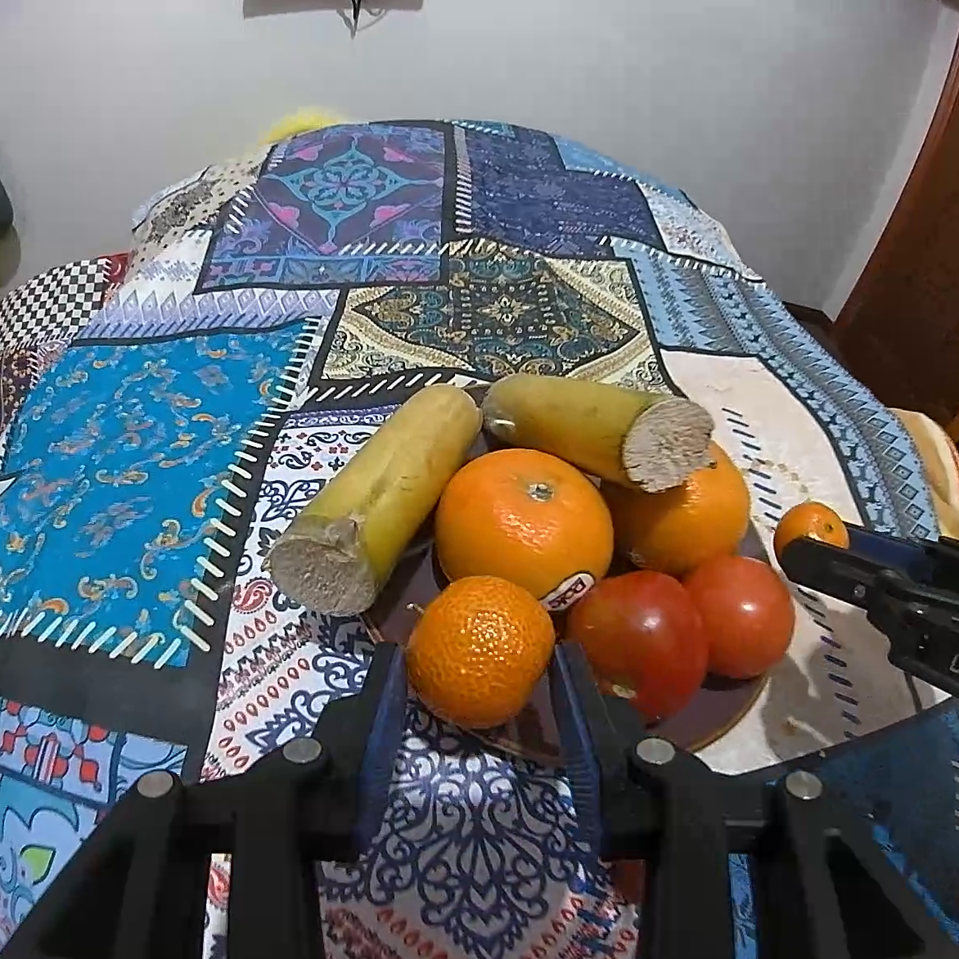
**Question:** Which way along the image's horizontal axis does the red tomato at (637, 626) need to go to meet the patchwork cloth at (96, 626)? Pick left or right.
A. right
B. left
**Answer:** B

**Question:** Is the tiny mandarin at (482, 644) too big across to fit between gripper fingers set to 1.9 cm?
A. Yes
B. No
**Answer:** A

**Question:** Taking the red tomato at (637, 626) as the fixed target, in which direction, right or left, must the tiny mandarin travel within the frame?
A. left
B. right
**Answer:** B

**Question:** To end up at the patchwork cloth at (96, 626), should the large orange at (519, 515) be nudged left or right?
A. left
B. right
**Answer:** A

